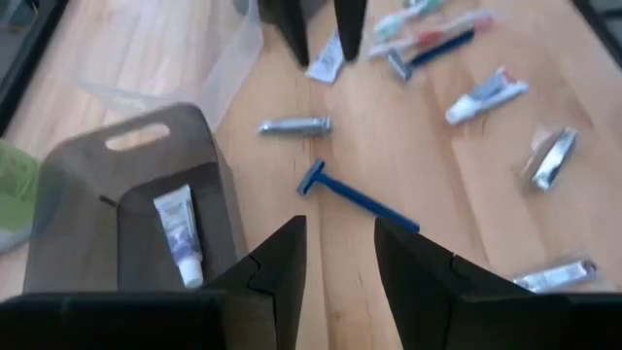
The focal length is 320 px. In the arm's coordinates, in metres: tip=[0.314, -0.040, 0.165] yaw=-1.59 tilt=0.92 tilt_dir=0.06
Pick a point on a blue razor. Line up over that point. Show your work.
Blue razor: pixel (355, 194)
Going straight down, the gripper lands at: (351, 314)
Gap right in the image ≈ 0.010 m
Gap up in the image ≈ 0.097 m
Image right, in the arm's axes = (cos(yaw), sin(yaw)) = (cos(-1.59), sin(-1.59)) = (-0.019, -1.000)
Image up, in the arm's axes = (-sin(yaw), cos(yaw)) = (1.000, -0.019)
Move = gap right · image right + gap up · image up = 0.010 · (-0.019, -1.000) + 0.097 · (1.000, -0.019) = (0.097, -0.012) m
New position = tip + move = (0.314, -0.040) + (0.097, -0.012) = (0.411, -0.052) m
Length of the move = √(0.097² + (-0.012)²) = 0.098 m
Lined up to begin with (within 0.02 m)? 0.098 ≥ 0.02, so no
